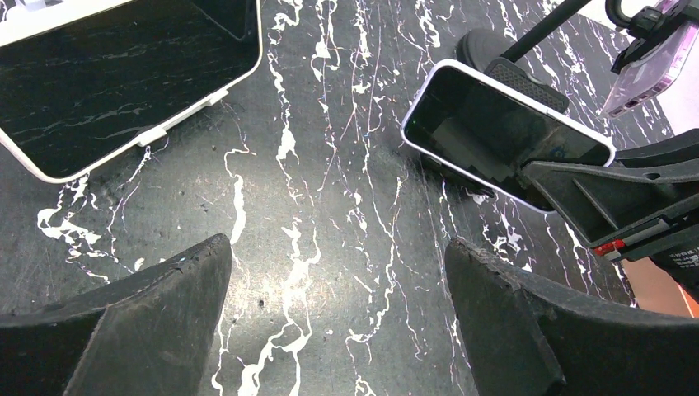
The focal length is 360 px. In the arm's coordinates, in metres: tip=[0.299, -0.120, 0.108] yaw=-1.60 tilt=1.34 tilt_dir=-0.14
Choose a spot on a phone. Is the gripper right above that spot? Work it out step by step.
Phone: pixel (479, 127)
Going straight down, the gripper lands at: (273, 286)
Offset right in the picture ≈ 0.134 m
Offset up in the picture ≈ 0.124 m
Picture right, in the arm's axes = (cos(yaw), sin(yaw)) = (cos(-1.60), sin(-1.60)) = (-0.029, -1.000)
Picture up, in the arm's axes = (-sin(yaw), cos(yaw)) = (1.000, -0.029)
Move = offset right × picture right + offset up × picture up = 0.134 × (-0.029, -1.000) + 0.124 × (1.000, -0.029) = (0.120, -0.138) m
New position = tip + move = (0.299, -0.120) + (0.120, -0.138) = (0.419, -0.258) m
Length of the move = √(0.120² + (-0.138)²) = 0.183 m
Lined up (within 0.02 m)? 0.183 ≥ 0.02, so no
